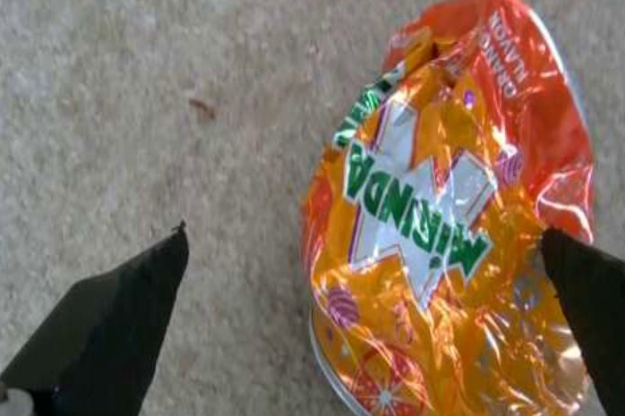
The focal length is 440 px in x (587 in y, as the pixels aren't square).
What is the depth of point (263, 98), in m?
0.160
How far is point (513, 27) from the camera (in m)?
0.119
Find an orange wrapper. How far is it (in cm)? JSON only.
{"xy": [460, 155], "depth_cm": 11.6}
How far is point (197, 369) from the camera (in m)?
0.160
